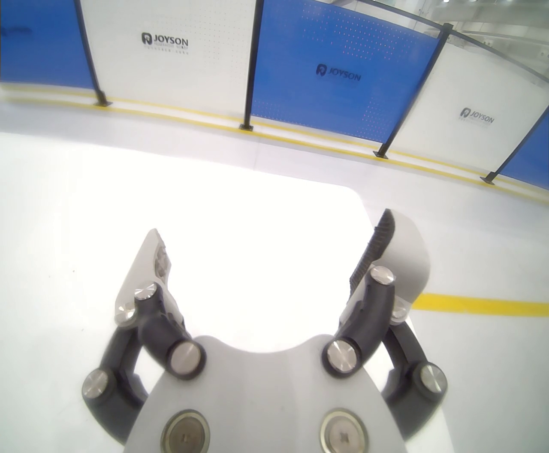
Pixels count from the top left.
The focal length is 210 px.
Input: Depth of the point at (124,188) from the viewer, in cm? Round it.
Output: 31 centimeters.
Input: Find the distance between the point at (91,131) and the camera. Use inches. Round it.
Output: 64 inches.
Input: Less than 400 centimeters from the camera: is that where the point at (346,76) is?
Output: Yes.
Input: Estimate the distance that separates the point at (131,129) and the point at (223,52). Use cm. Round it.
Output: 103 centimeters.
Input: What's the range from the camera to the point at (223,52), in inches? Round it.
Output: 66 inches.
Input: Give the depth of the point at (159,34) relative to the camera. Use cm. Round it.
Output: 158 centimeters.
